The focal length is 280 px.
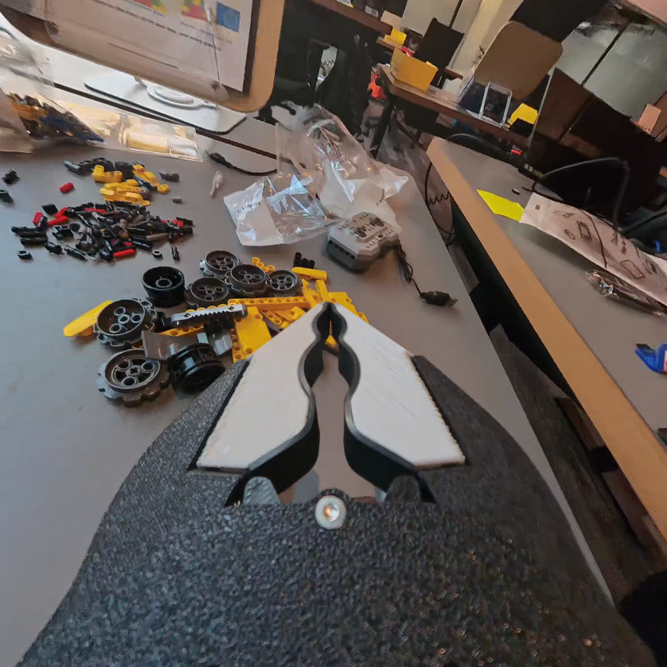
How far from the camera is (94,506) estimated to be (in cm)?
14.4

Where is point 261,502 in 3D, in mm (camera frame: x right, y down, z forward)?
(-14, 34, 56)

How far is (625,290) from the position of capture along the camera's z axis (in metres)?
0.312

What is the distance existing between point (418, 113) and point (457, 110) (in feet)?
0.639

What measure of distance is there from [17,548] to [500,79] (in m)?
2.147

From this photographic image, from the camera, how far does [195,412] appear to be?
76mm

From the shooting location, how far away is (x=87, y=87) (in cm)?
44.6

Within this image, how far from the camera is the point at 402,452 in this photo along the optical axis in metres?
0.067

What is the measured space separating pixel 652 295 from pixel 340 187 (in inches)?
14.95

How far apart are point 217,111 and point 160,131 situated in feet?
0.556

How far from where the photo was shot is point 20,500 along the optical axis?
0.451ft

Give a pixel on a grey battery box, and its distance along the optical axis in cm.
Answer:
[361, 241], 32.7 cm

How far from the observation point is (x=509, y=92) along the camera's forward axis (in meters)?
1.463

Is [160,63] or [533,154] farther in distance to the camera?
[533,154]

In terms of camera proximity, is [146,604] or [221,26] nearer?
[146,604]

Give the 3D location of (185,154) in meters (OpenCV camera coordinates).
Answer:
(-0.213, -0.258, 0.404)

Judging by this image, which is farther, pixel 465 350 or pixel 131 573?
pixel 465 350

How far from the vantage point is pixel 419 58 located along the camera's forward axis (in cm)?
265.7
